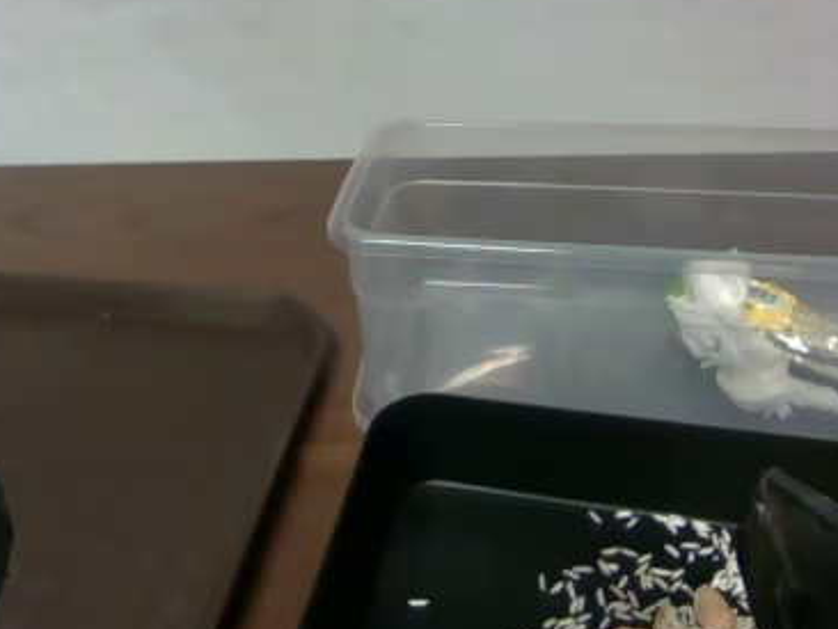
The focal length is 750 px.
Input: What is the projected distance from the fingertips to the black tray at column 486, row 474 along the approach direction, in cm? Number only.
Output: 17.2
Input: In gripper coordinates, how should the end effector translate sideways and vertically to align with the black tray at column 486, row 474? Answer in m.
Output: 0.050 to the right, 0.136 down
